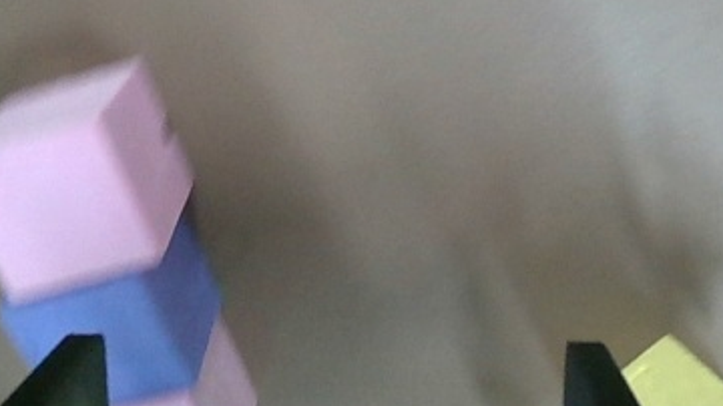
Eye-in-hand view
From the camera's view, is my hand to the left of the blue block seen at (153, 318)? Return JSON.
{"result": false}
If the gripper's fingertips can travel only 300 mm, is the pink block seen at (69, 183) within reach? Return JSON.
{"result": true}
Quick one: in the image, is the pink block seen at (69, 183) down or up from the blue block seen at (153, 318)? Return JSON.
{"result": "up"}
